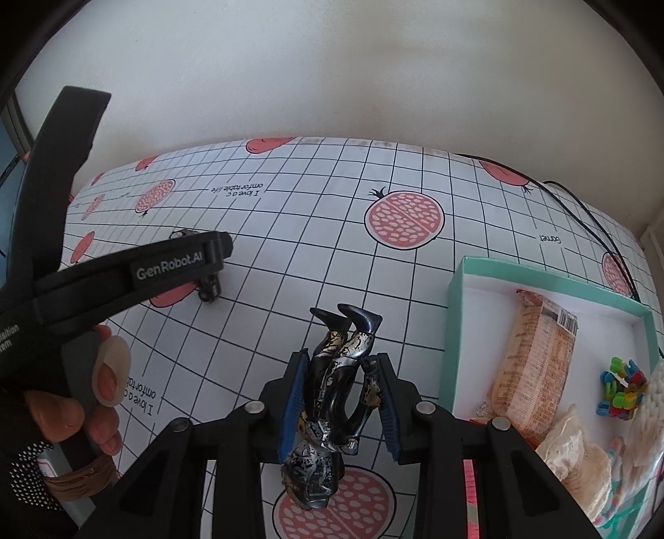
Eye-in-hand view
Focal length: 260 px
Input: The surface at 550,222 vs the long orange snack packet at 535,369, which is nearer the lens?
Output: The long orange snack packet at 535,369.
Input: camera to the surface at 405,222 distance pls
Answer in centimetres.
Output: Around 19.0 cm.
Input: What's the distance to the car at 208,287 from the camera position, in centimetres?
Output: Around 16.2 cm.
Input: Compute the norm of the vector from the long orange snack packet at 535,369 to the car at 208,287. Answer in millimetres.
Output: Around 210 mm.
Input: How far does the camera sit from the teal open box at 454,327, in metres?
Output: Around 0.127 m.
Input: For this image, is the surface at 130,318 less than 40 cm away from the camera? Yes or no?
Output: Yes.
